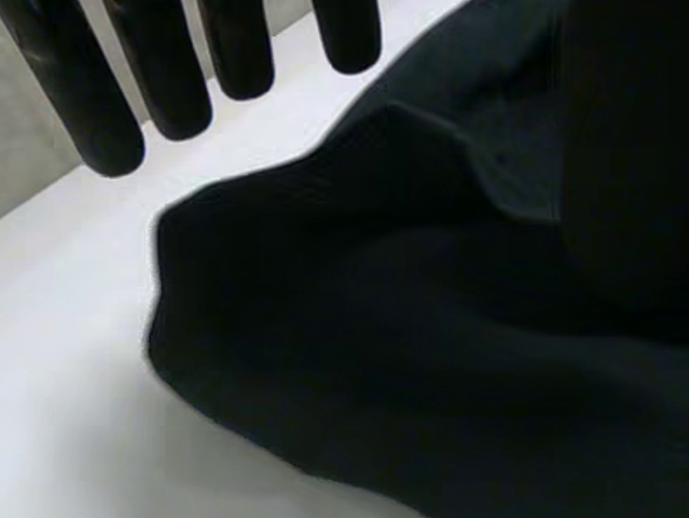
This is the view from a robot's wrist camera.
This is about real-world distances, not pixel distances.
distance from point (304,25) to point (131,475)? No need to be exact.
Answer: Approx. 52 cm.
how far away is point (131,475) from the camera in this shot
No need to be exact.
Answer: Approx. 17 cm.
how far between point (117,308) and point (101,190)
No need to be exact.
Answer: Approx. 19 cm.
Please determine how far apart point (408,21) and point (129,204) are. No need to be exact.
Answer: Approx. 21 cm.
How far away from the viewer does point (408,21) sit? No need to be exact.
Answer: Approx. 44 cm.
